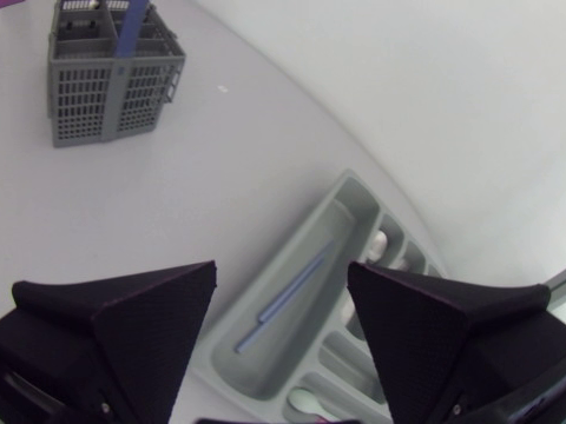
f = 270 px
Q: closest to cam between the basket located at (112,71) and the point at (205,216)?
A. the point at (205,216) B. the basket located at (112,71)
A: B
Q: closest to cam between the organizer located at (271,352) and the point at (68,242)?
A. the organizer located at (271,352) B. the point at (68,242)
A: B
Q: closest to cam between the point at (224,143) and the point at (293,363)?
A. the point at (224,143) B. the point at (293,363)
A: B
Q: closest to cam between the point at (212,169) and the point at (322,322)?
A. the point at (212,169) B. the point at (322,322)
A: B
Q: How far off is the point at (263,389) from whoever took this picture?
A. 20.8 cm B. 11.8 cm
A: A
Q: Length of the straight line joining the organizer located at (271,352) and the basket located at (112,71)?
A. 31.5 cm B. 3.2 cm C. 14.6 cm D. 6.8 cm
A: A
